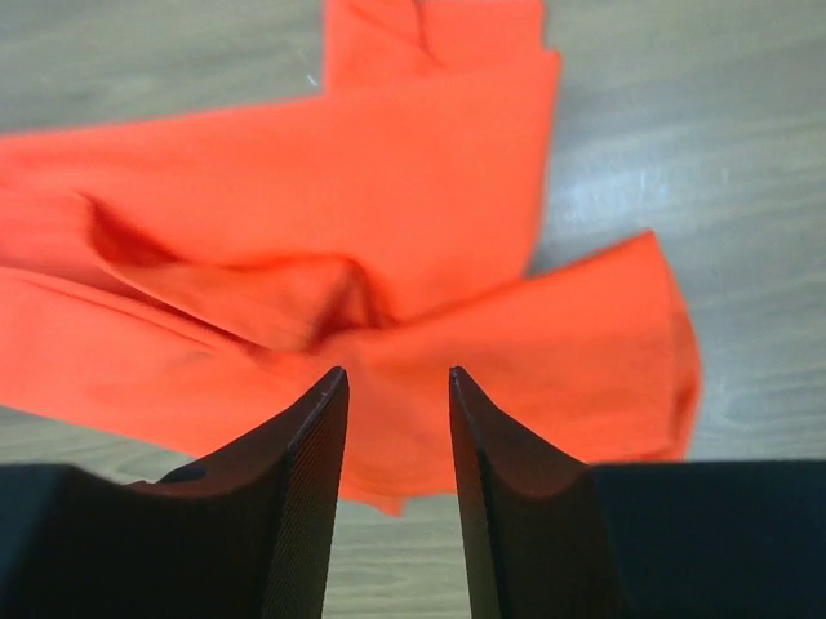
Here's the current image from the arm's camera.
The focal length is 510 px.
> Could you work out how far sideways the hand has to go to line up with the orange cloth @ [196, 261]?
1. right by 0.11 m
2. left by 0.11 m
2. left by 0.11 m
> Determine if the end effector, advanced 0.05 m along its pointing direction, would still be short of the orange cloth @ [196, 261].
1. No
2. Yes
2. Yes
